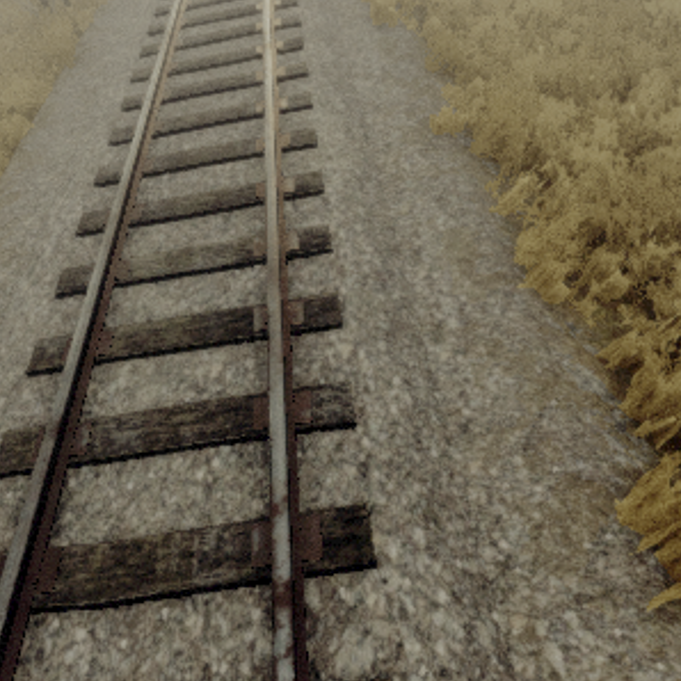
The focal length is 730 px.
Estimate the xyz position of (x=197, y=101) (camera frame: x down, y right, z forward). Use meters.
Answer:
(-3.10, -1.87, 9.14)

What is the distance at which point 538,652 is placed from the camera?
149 inches

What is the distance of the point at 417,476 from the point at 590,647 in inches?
49.2

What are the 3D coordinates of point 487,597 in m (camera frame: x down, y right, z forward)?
(1.33, 0.75, 4.01)

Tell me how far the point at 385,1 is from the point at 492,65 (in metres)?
1.99

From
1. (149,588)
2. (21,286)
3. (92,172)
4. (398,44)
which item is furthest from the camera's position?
(398,44)

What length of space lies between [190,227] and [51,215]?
1.90 meters

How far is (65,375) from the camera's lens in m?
5.17

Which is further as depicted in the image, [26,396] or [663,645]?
[26,396]

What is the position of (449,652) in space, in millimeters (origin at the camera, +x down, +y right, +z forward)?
(1503, 504, 3711)

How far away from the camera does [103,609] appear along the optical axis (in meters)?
4.05

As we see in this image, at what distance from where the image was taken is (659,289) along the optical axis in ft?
20.7

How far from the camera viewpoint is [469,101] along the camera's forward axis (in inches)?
357

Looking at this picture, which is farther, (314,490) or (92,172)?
(92,172)

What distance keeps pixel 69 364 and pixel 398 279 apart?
8.80 ft

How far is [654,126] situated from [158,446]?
20.6ft

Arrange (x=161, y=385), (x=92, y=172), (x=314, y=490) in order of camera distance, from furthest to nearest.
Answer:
(x=92, y=172), (x=161, y=385), (x=314, y=490)

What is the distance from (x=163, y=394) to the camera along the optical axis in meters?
5.24

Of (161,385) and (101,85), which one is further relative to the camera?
(101,85)

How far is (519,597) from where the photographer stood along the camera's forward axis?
401 cm

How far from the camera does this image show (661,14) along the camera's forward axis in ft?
32.0

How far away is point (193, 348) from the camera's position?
18.1 ft

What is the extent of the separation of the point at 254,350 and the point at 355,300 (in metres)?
0.90
